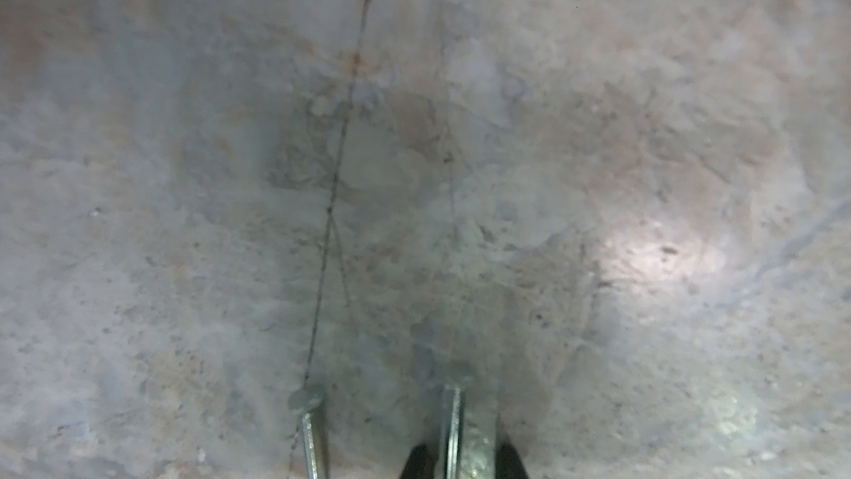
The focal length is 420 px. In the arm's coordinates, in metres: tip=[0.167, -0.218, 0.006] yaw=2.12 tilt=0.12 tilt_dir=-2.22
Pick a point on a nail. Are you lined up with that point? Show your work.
Nail: at (450, 476)
Where the gripper would land: (462, 461)
Offset right in the picture ≈ -0.003 m
Offset up in the picture ≈ -0.004 m
Picture right, in the arm's axes = (cos(yaw), sin(yaw)) = (cos(2.12), sin(2.12)) = (-0.522, 0.853)
Picture up, in the arm's axes = (-sin(yaw), cos(yaw)) = (-0.853, -0.522)
Move = offset right · picture right + offset up · picture up = -0.003 · (-0.522, 0.853) + (-0.004) · (-0.853, -0.522) = (0.005, 0.000) m
New position = tip + move = (0.167, -0.218) + (0.005, 0.000) = (0.172, -0.218) m
Distance to move = √(0.005² + 0.000²) = 0.005 m
Lined up (within 0.02 m)? 0.005 < 0.02, so yes
